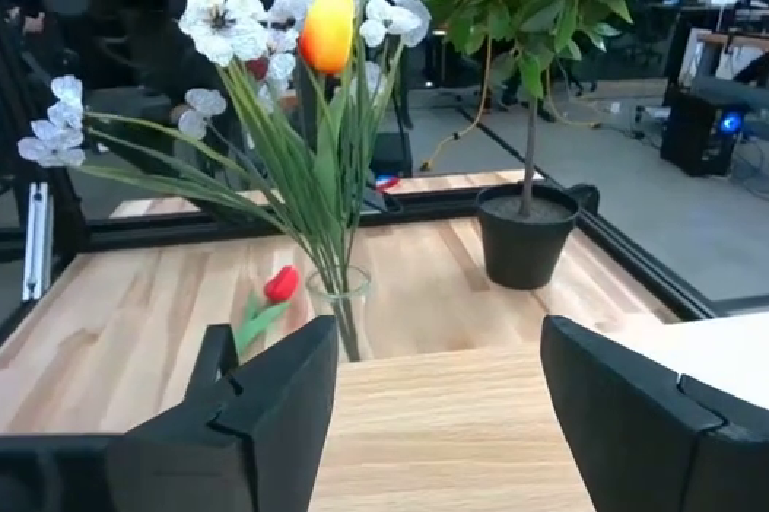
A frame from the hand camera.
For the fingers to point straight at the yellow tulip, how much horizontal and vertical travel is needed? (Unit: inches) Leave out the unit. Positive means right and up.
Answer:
(-2.3, 3.0)
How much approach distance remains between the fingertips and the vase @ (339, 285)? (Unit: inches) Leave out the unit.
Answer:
8.6
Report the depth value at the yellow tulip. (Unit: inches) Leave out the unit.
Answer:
10.8
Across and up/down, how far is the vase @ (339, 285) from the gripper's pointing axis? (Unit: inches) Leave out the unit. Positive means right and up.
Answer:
(-2.3, -3.2)
